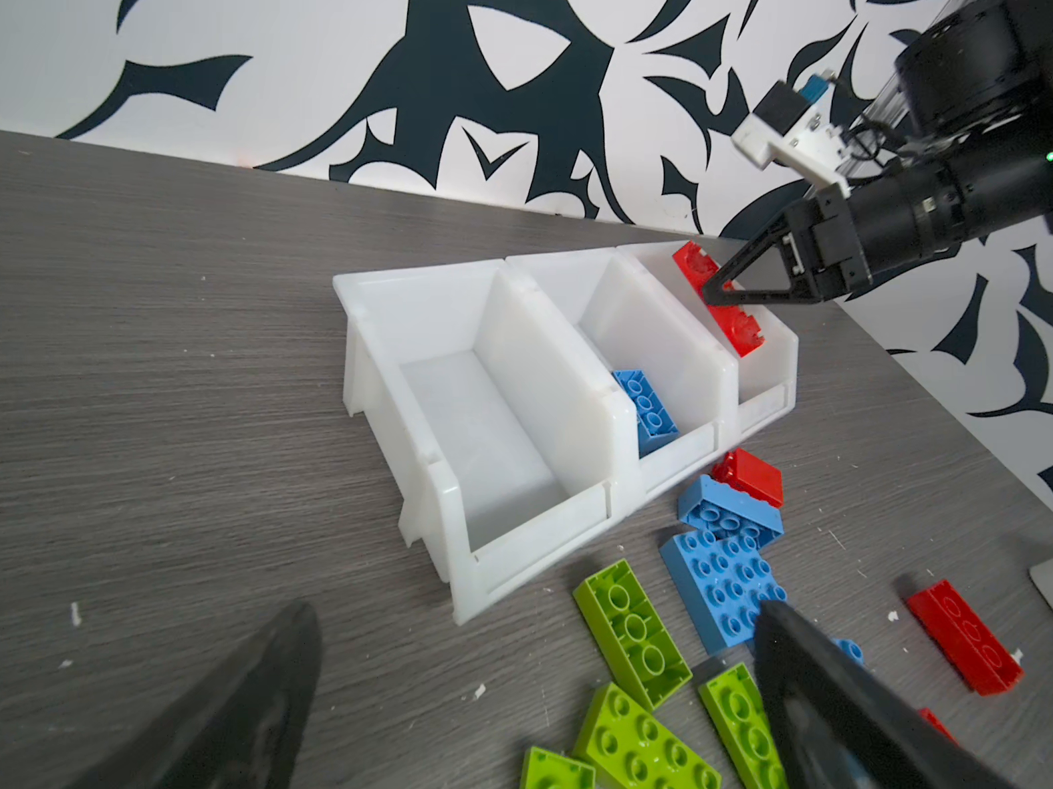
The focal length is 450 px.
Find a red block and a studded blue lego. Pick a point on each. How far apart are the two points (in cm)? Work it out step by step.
Red block: at (977, 654), depth ≈ 31.1 cm
Studded blue lego: at (723, 576), depth ≈ 28.9 cm
Gap across the image ≈ 19.6 cm
Depth gap = 31.1 - 28.9 = 2.2 cm
Distance = sqrt(gap across the image^2 + depth gap^2) = sqrt(19.6^2 + 2.2^2) = 19.7 cm
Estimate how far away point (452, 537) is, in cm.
20.5
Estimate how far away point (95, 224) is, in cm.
33.5
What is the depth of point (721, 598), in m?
0.277
